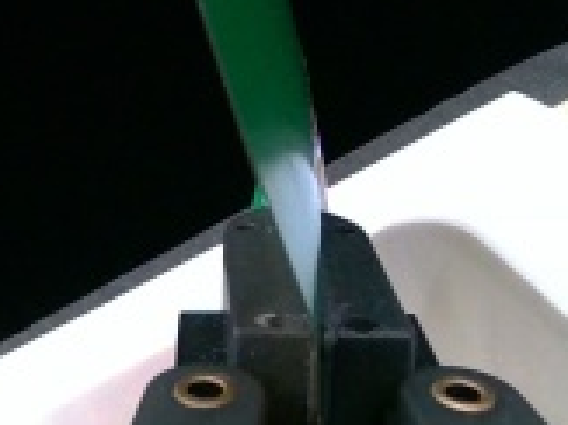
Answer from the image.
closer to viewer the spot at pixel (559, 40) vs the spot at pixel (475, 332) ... The spot at pixel (475, 332)
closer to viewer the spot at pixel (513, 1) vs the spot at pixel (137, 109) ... The spot at pixel (137, 109)
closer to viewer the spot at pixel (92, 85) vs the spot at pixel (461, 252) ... The spot at pixel (461, 252)
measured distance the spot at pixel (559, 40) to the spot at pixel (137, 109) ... 69 centimetres
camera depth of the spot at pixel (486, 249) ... 23 centimetres
